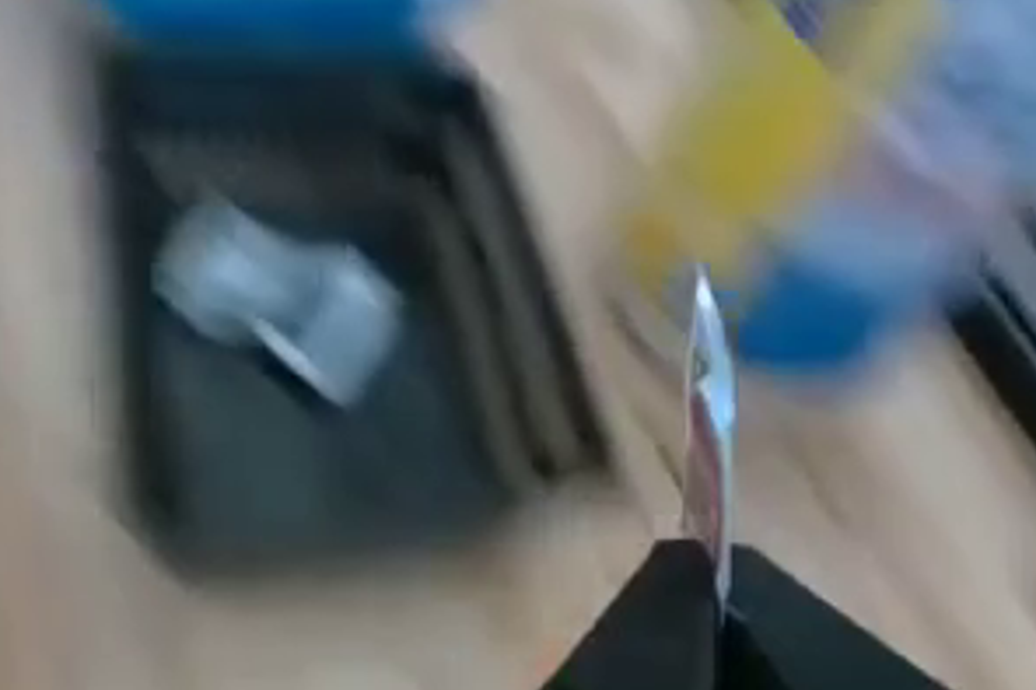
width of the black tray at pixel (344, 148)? 11.5 cm.
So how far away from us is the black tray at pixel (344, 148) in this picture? 34.8 cm.
